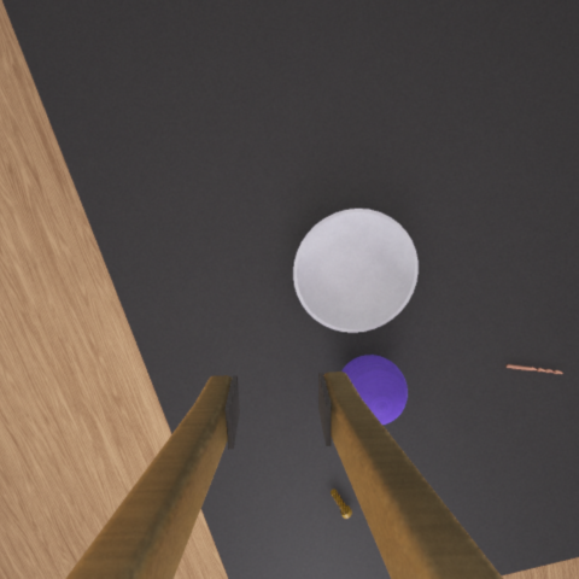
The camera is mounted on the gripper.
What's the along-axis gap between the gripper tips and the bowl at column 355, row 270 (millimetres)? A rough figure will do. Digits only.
231
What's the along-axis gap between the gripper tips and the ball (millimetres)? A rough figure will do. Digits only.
169
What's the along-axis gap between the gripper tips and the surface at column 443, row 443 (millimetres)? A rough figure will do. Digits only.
225
